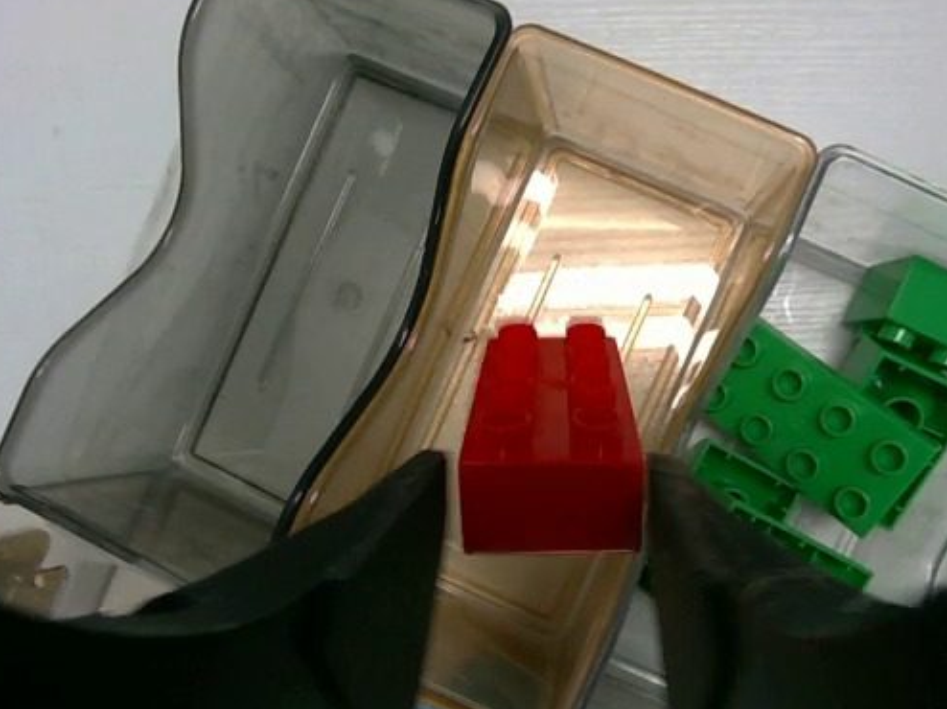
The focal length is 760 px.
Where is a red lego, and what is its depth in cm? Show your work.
Pixel: (551, 437)
Edges: (464, 436), (637, 436)
Size in the image = 637 - 464 = 173 px
Real size: about 3.3 cm
Depth = focal length * real size / size in the image = 760 * 3.3 / 173 = 14.5 cm
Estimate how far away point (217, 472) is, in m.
0.250
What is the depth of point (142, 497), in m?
0.215
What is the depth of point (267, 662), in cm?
6.4
